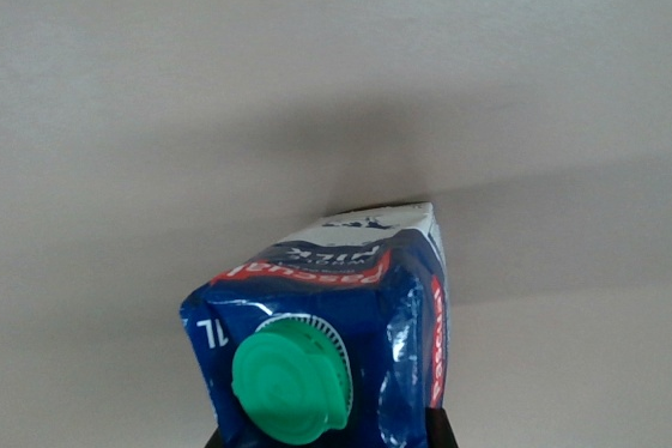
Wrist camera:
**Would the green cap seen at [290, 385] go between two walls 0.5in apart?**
nope

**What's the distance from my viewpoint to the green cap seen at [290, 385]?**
4in

